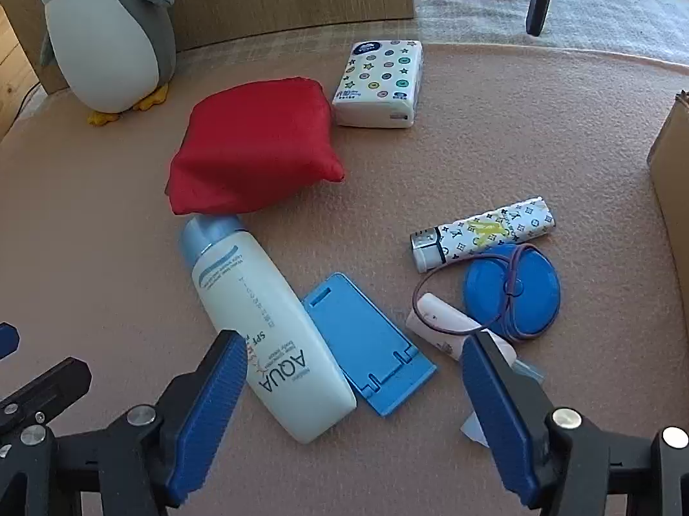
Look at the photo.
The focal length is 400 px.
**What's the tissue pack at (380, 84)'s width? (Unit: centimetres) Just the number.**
5.5

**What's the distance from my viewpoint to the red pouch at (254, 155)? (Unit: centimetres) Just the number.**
21.4

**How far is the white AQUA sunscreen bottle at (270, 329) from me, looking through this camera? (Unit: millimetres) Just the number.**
186

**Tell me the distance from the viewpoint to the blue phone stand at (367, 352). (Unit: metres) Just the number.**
0.195

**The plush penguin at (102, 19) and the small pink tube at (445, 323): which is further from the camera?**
plush penguin

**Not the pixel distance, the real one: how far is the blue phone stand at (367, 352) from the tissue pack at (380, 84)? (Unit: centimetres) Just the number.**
16.7

